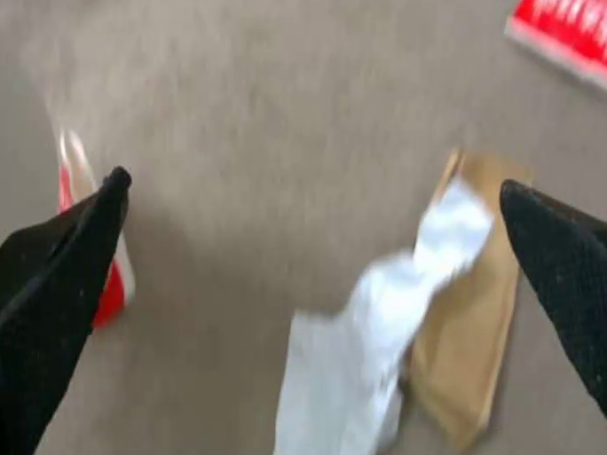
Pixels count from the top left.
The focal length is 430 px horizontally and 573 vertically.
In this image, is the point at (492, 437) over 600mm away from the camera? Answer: No
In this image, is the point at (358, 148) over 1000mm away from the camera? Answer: No
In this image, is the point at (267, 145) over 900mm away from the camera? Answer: No
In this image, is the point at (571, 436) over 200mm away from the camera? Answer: Yes
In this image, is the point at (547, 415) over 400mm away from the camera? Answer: No
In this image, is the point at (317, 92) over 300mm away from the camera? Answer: Yes
